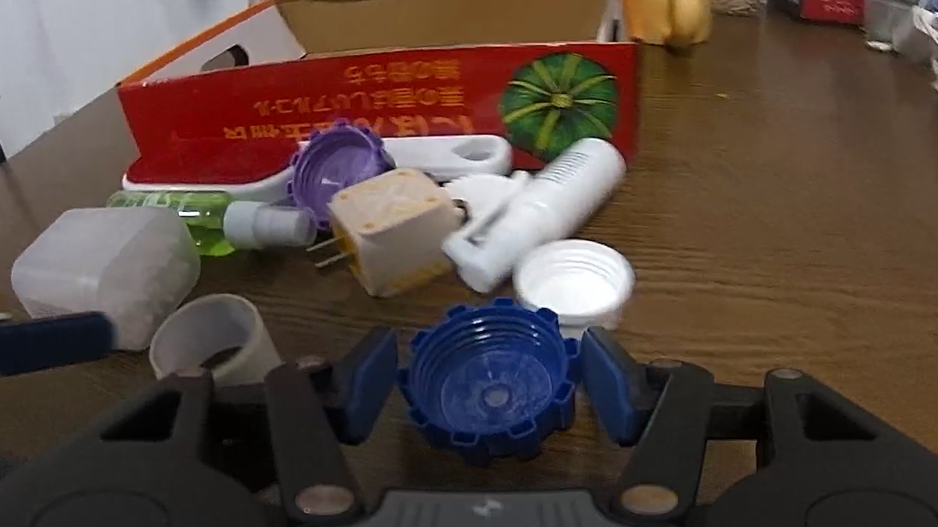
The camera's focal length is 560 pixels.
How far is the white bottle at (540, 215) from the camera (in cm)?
24.3
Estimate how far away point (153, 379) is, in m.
0.187
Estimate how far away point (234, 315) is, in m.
0.189
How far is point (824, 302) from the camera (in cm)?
19.2
